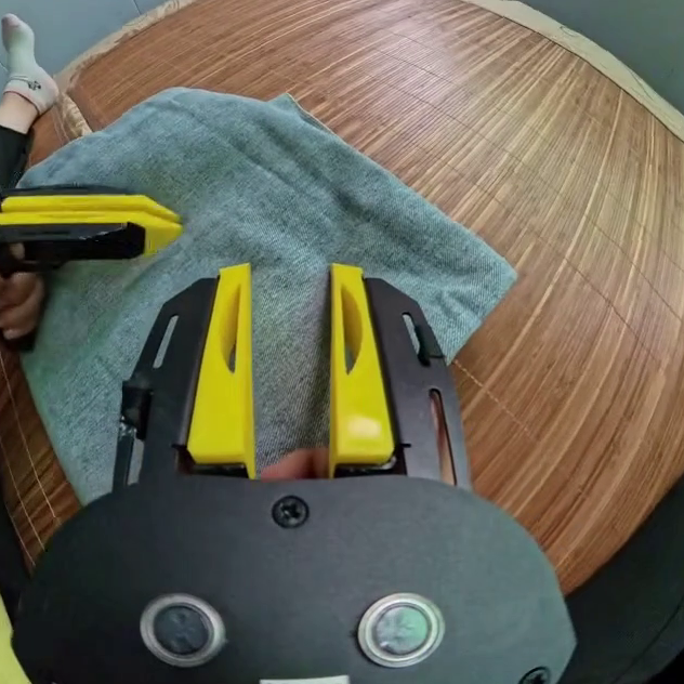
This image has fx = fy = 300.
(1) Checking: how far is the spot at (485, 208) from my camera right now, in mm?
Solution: 238
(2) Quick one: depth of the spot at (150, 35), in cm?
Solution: 33.0
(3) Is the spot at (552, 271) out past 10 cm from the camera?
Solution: Yes.
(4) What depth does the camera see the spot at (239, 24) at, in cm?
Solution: 31.6
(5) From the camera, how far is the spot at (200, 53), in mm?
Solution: 301
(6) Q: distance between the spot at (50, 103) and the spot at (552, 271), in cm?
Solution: 89.0
